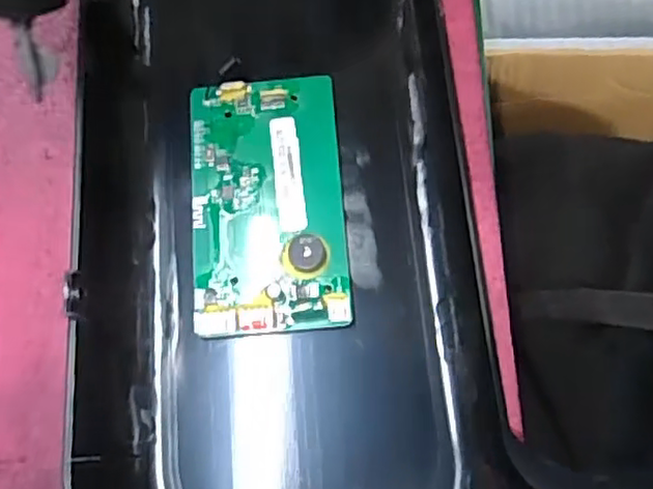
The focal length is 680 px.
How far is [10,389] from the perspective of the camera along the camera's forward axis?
265 millimetres

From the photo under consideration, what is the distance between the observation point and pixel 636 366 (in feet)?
1.37

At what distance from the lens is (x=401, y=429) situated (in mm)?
256

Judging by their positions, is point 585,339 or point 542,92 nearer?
point 585,339

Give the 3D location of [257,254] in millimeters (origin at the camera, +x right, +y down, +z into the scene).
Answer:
(-27, 4, 267)

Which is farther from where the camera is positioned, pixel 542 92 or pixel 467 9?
pixel 542 92

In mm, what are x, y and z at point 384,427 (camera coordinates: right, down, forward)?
(22, 69, 256)

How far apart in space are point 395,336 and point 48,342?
137mm

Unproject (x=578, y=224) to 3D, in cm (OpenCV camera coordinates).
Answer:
(18.5, -1.5, 50.1)

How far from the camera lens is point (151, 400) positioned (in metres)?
0.26

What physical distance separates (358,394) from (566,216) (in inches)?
12.10

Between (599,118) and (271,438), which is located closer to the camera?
(271,438)

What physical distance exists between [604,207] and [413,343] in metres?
0.30

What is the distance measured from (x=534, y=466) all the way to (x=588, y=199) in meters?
0.32

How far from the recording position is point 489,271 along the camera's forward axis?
267 mm

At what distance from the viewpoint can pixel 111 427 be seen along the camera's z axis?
25.0 cm

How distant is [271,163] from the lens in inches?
10.92

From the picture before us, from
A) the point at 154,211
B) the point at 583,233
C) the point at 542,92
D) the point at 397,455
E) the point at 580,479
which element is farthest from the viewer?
the point at 542,92

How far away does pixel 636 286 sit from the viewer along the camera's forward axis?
468mm

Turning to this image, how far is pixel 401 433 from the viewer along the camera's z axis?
10.05 inches

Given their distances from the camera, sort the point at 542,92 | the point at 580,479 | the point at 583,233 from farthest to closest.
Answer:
the point at 542,92 > the point at 583,233 > the point at 580,479

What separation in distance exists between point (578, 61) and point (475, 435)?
0.41m

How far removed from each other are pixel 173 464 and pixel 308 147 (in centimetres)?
13.4
